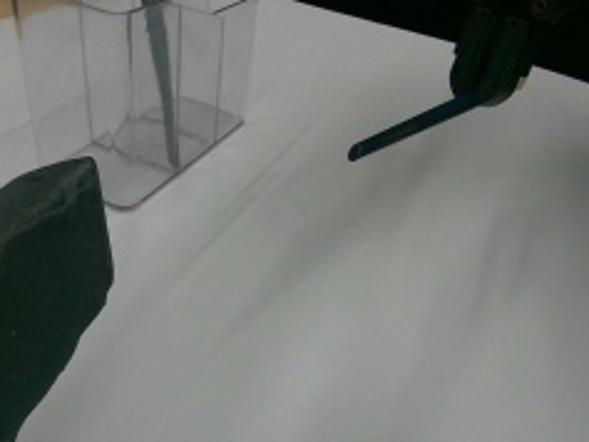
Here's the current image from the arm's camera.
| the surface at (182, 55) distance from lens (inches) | 10.5 |
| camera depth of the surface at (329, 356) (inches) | 8.8 |
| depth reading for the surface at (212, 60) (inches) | 11.6 |
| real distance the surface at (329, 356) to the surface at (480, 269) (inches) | 4.1 |
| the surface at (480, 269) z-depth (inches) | 11.0 |
